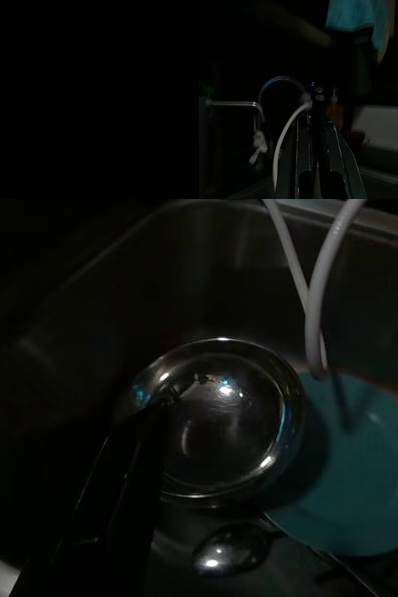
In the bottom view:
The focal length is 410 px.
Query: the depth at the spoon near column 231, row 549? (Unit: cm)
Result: The depth is 37.4 cm.
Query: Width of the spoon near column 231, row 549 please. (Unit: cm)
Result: Somewhere near 4.3 cm.
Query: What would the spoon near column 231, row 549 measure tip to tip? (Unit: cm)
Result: Somewhere around 7.4 cm.
